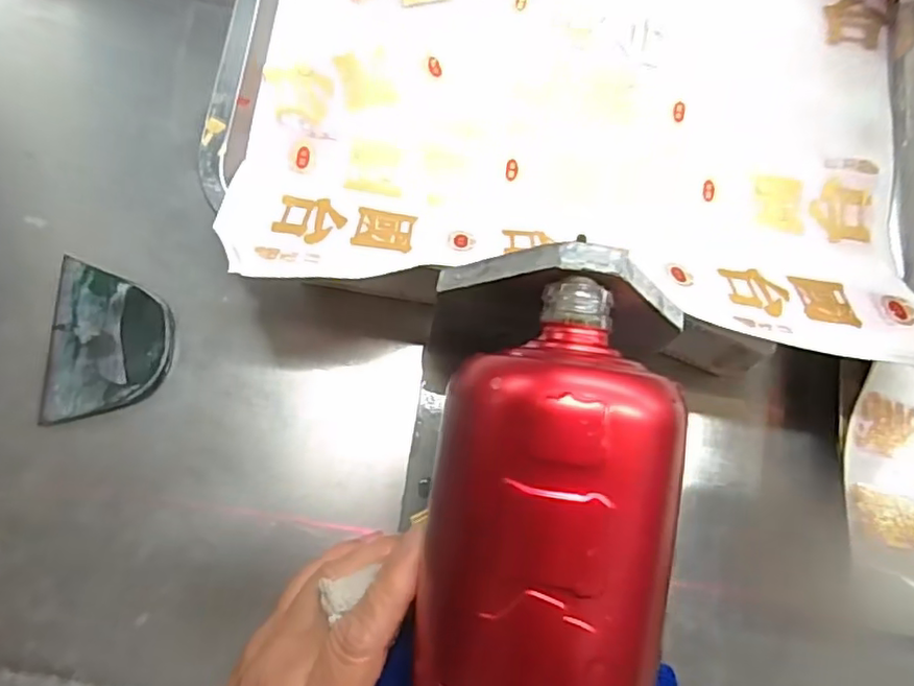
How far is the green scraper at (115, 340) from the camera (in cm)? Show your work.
Edges: (69, 255), (69, 422)
Physical span ≈ 8.4 cm
Apparent span = 422 − 255 = 167 px
Focal length ≈ 640 px
Depth = focal length × physical span ÷ apparent span = 640 × 8.4 ÷ 167 = 32.2 cm
